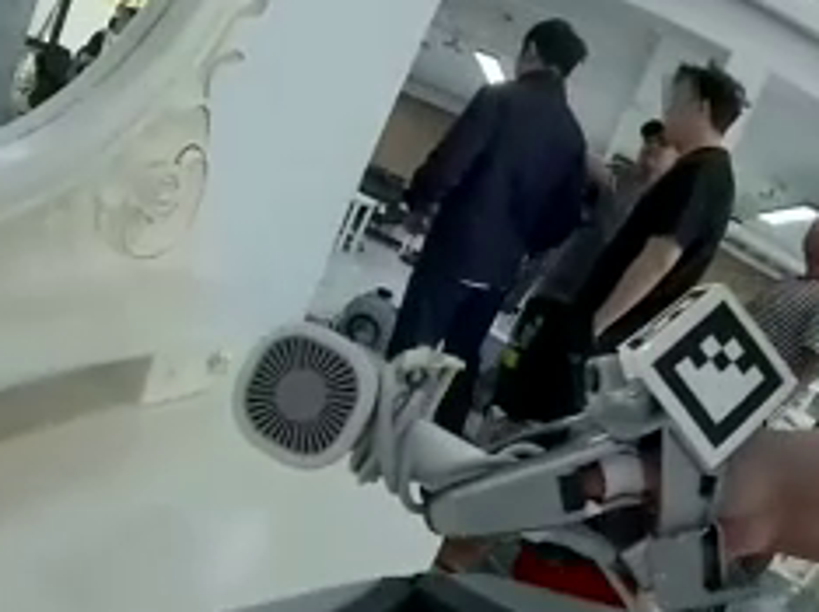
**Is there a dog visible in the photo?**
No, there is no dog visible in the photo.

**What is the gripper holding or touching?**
The gripper is holding a white hair dryer with its cord wrapped around it.

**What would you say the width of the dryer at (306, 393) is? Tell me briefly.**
roughly 70 mm

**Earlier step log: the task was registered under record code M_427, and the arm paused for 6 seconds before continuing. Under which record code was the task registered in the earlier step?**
The task was registered under record code M_427.

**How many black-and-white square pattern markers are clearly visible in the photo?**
One black-and-white square pattern marker is clearly visible.

